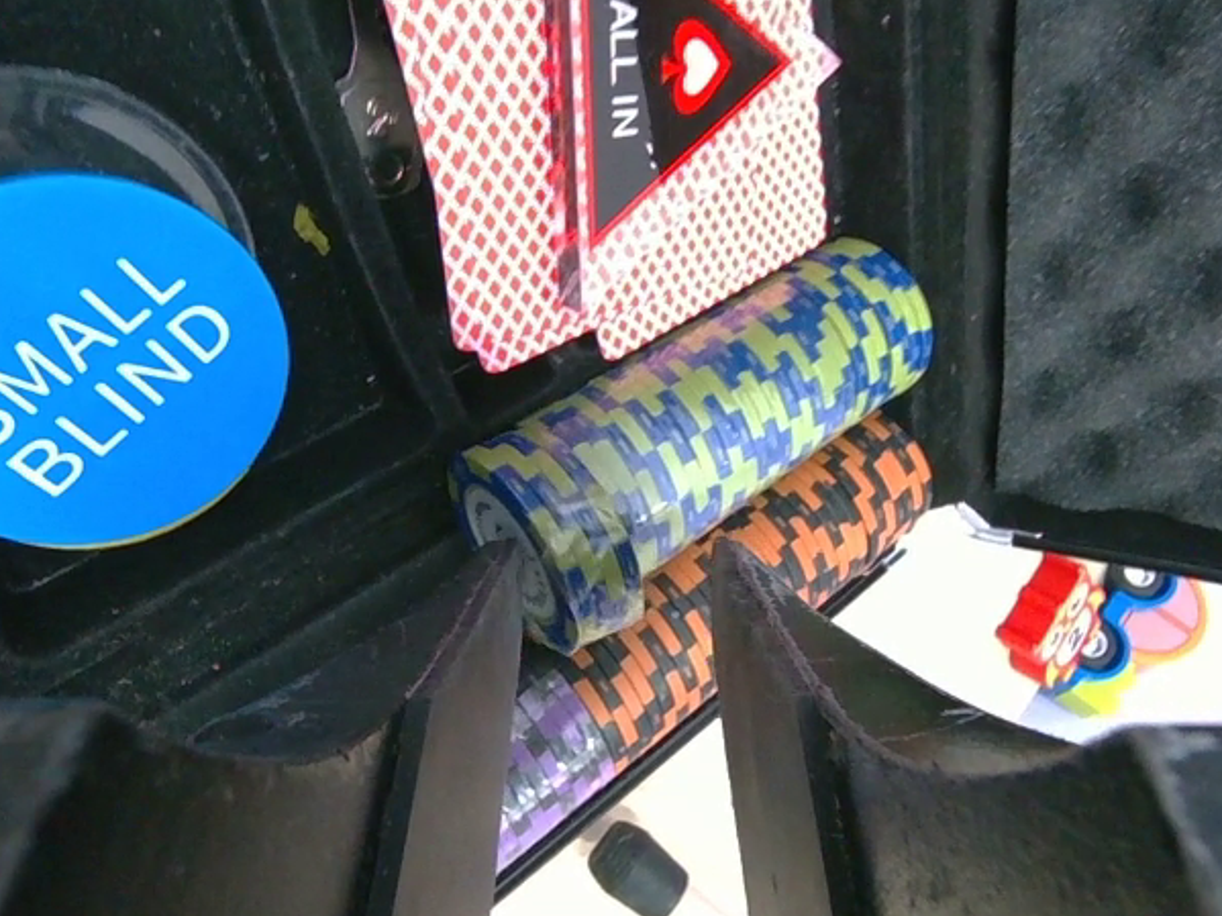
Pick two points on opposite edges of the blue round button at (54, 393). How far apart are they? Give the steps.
Real size ≈ 4.9 cm
Endpoints: (2, 538), (131, 183)
Apparent size = sqrt((131 - 2)^2 + (538 - 183)^2) = 378 px
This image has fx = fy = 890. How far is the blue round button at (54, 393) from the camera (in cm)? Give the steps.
Distance = focal length * real size / apparent size = 890 * 4.9 / 378 = 11.5 cm
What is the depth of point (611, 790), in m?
0.201
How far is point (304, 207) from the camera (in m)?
0.139
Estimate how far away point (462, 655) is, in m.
0.092
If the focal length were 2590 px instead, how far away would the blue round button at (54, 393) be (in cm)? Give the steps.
Distance = focal length * real size / apparent size = 2590 * 4.9 / 378 = 33.6 cm
